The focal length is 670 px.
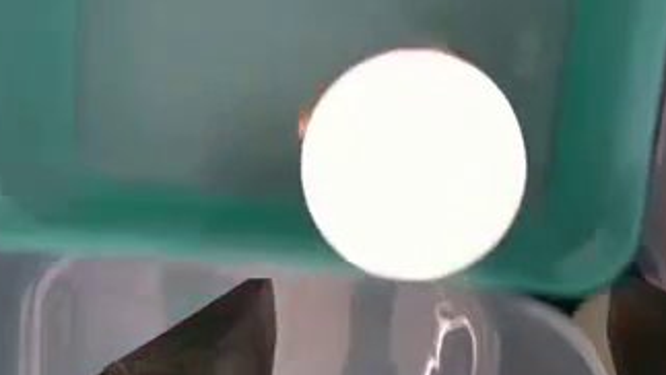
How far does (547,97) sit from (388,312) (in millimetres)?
98

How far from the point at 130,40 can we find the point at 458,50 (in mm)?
114

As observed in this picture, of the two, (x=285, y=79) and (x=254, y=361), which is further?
(x=285, y=79)

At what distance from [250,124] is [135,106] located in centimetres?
4.1

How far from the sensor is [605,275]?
0.171m

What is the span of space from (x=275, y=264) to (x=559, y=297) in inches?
3.09

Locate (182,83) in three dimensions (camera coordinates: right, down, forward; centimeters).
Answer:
(-5.2, -3.6, 24.2)

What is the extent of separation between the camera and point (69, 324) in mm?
255

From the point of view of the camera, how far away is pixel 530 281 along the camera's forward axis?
0.582 feet

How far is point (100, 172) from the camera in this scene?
24.5cm

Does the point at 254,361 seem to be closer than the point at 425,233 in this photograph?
Yes

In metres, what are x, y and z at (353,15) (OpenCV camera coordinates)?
(0.008, -0.060, 0.236)

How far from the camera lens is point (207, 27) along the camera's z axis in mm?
239

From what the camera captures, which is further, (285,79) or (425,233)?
(285,79)

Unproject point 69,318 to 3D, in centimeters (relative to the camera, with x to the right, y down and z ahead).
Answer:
(-9.6, 4.8, 25.5)

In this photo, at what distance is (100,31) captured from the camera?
0.788 ft

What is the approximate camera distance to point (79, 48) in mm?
239

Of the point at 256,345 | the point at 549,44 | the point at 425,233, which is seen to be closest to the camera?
the point at 256,345

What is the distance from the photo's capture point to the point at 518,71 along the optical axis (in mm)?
234

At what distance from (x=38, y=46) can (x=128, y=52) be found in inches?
1.33

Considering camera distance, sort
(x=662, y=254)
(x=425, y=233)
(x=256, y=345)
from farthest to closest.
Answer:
(x=662, y=254) > (x=425, y=233) > (x=256, y=345)

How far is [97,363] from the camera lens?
25.8 cm

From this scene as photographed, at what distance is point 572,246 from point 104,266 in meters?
0.165
